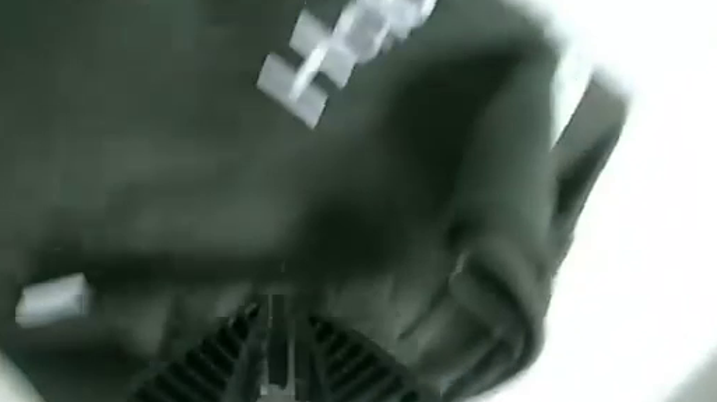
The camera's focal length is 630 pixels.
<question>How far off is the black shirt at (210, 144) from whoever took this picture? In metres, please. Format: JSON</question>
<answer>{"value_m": 0.177}</answer>
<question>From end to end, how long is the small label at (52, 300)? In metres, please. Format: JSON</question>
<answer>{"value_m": 0.022}</answer>
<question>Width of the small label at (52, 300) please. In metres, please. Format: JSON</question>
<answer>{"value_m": 0.012}</answer>
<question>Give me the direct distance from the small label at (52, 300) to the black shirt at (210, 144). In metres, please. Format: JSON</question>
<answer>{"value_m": 0.065}</answer>
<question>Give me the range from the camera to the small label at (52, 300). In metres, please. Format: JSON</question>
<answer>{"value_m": 0.184}</answer>
